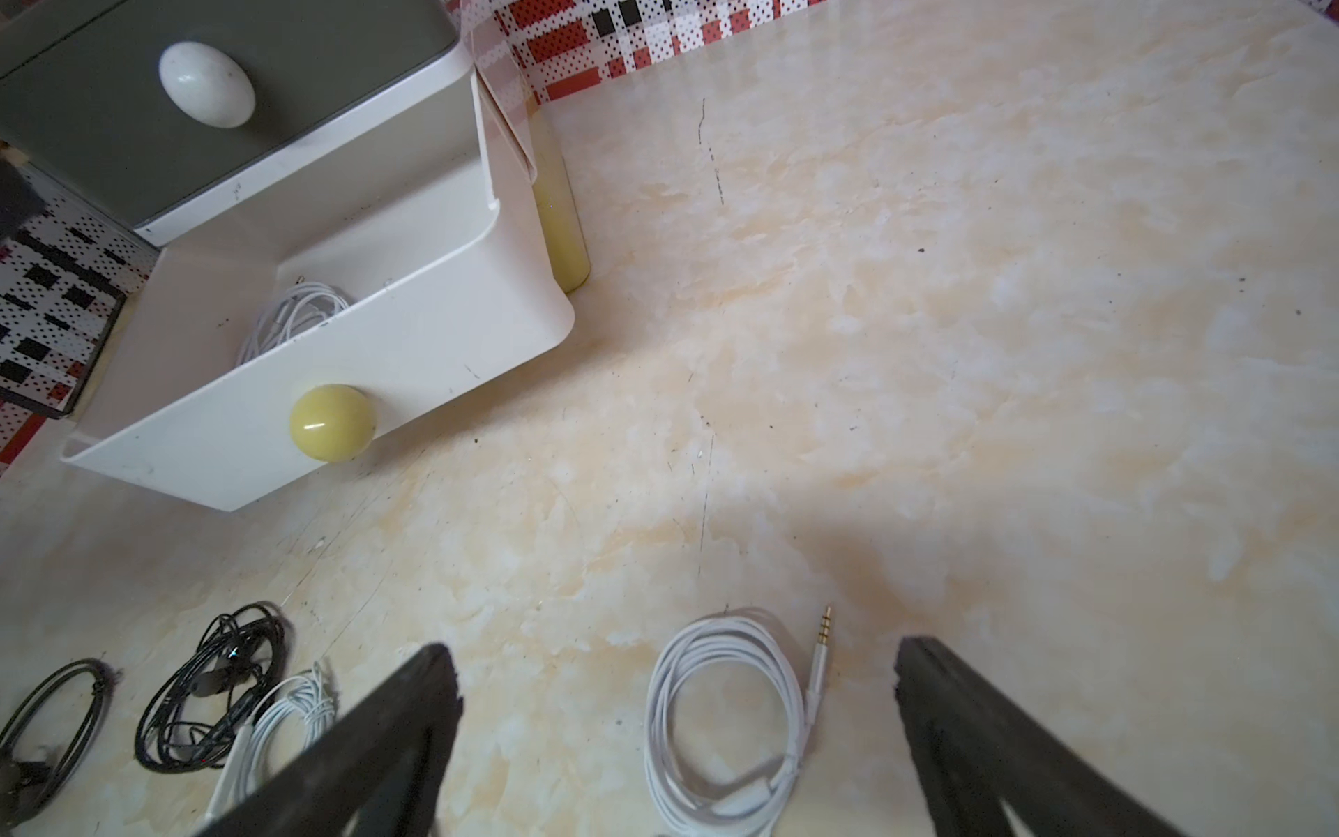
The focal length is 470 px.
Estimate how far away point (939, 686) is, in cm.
8.6
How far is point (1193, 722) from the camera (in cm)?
14.7
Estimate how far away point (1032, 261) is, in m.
0.246
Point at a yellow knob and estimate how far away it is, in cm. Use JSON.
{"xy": [332, 420], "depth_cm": 18.1}
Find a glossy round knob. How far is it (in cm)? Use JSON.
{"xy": [206, 85], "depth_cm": 19.4}
